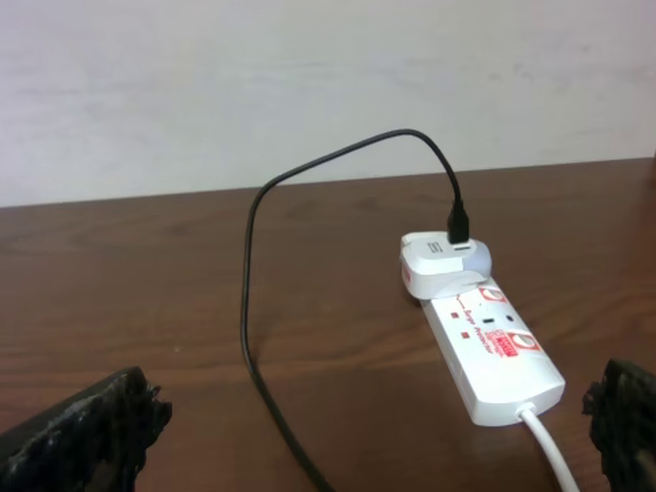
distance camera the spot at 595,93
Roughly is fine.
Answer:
approximately 588mm
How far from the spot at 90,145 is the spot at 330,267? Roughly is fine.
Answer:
approximately 352mm
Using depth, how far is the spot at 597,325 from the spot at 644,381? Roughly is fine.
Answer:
approximately 311mm
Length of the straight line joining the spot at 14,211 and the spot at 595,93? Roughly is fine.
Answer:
approximately 787mm
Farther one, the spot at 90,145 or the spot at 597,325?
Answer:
the spot at 90,145
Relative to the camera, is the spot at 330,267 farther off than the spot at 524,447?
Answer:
yes
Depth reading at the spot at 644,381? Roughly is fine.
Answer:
approximately 76mm
